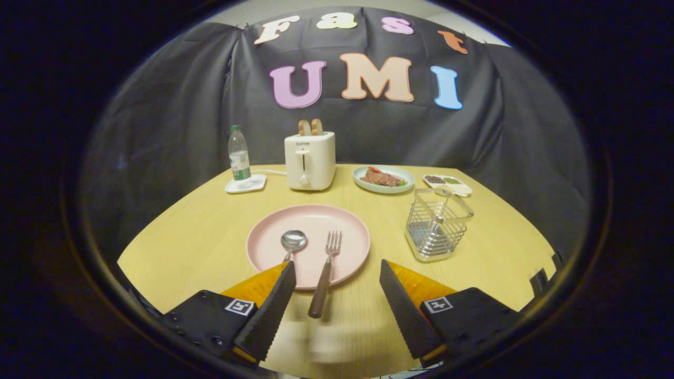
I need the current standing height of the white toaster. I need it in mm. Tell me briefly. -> It's 170 mm tall.
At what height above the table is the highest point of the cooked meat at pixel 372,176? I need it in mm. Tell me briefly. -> It reaches 52 mm.
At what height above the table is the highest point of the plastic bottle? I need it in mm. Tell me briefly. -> It reaches 218 mm.
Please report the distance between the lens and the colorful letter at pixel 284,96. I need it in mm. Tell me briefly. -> The colorful letter at pixel 284,96 sits about 720 mm away.
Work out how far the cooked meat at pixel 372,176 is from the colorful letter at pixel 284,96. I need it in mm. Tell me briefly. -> 683 mm
